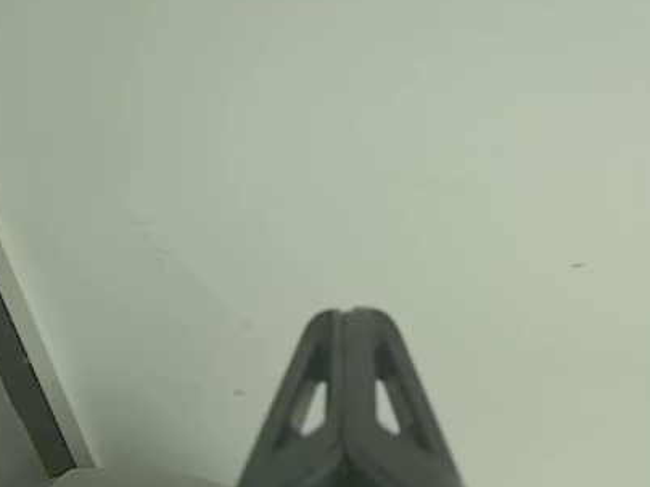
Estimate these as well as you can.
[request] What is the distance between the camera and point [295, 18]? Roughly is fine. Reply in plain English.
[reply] It's about 60 cm away.
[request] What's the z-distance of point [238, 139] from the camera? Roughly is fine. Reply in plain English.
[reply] 64 cm, roughly.
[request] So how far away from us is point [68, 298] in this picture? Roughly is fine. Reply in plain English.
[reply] Depth: 73 cm.
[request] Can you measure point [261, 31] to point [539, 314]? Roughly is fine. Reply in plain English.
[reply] Roughly 32 cm in a straight line.
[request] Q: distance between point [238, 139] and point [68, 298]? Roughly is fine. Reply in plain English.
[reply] Straight line: 23 cm.
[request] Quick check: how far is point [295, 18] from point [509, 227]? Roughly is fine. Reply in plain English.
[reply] About 24 cm apart.
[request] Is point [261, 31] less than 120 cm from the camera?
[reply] Yes.
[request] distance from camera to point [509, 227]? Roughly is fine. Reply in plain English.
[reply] Estimated at 63 cm.
